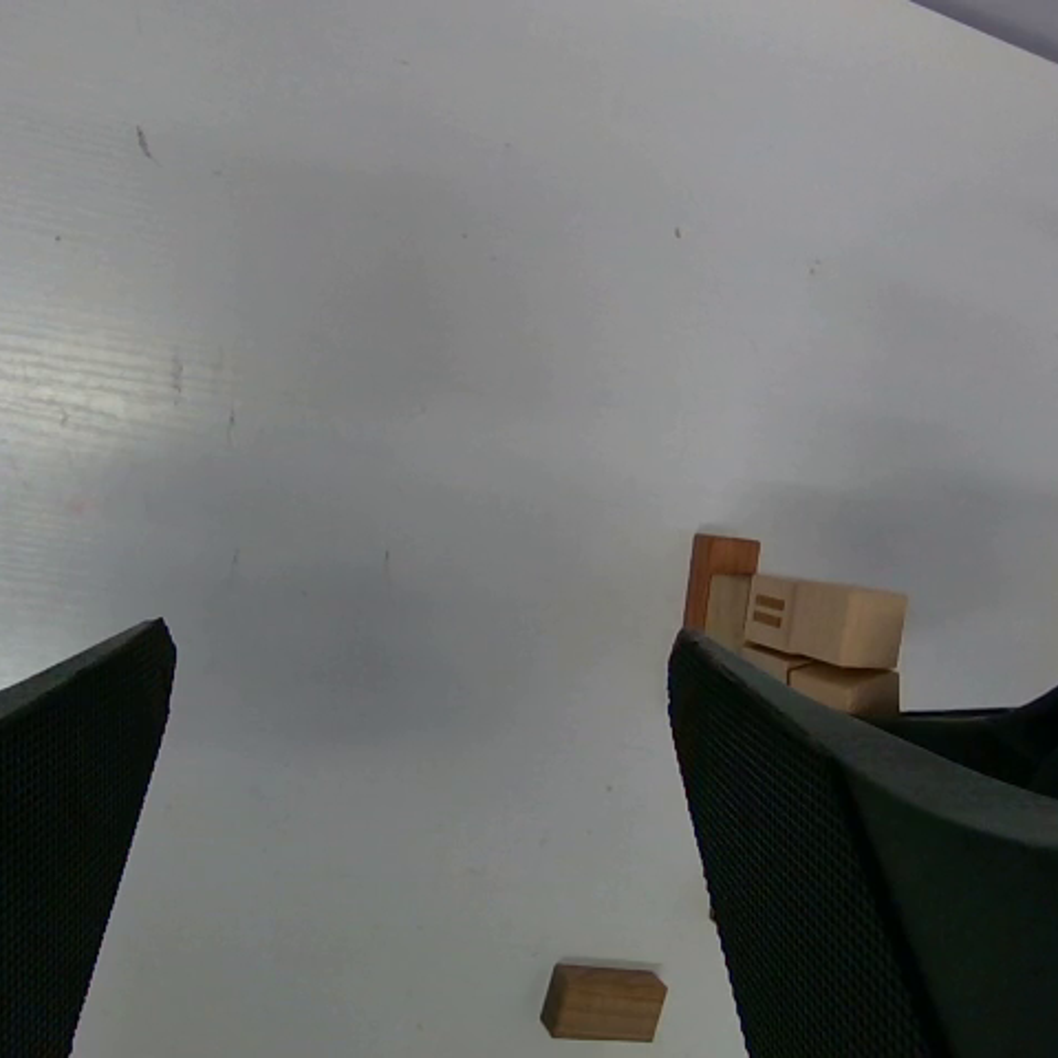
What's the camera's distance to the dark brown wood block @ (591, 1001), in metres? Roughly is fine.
0.42 metres

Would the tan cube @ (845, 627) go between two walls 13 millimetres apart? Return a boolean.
False

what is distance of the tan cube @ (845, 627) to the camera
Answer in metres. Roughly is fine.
0.33 metres

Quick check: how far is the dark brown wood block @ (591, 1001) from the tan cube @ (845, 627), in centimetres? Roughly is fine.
23 centimetres

